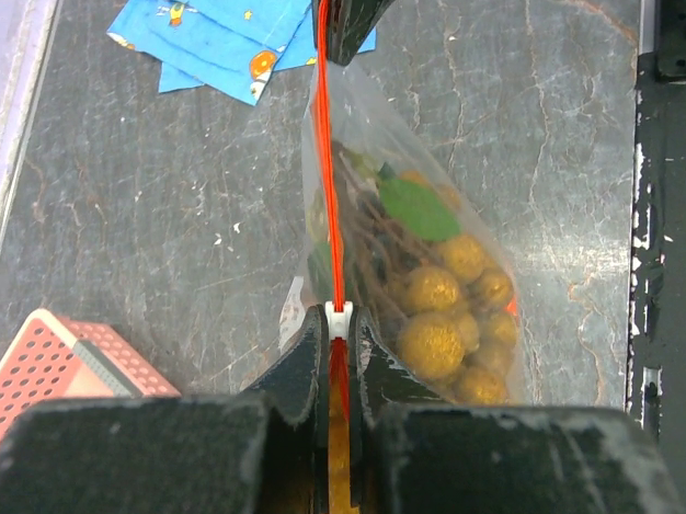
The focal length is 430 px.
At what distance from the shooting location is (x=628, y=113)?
33.7 centimetres

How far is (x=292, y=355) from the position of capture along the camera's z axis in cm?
9.7

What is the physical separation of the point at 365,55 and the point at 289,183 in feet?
0.49

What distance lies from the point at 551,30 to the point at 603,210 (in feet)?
0.55

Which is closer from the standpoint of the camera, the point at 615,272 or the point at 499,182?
the point at 615,272

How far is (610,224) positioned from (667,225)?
0.04 metres

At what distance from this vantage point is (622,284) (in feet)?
1.04

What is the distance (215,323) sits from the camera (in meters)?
0.43

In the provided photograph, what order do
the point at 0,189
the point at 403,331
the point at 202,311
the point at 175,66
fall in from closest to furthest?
the point at 403,331 < the point at 202,311 < the point at 175,66 < the point at 0,189

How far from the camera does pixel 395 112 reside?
15.83 inches

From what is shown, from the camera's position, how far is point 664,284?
309 millimetres

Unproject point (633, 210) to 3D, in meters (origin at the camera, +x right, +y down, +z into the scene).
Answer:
(0.224, -0.035, 0.324)

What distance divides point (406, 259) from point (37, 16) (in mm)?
710

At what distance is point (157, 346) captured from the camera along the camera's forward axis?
1.458 feet

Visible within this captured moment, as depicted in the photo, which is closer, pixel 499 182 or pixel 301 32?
pixel 499 182

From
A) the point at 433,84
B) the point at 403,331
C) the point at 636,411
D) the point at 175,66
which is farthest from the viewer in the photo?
the point at 175,66

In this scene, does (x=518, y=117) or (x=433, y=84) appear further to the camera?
(x=433, y=84)

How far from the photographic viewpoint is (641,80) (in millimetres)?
338

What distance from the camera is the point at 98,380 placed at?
45.7 centimetres

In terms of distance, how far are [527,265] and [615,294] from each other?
0.07 meters

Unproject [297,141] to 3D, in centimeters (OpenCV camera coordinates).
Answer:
(-4.6, -11.6, 43.3)

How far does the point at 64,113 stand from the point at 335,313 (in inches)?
23.44

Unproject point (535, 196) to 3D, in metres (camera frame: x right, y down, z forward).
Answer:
(0.158, -0.050, 0.349)
